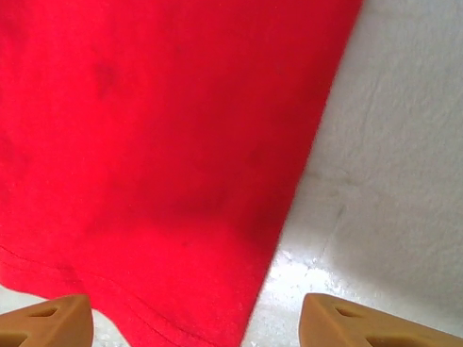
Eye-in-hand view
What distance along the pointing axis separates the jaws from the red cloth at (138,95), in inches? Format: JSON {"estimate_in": 2.0}
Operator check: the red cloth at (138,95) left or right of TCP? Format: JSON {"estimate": "left"}
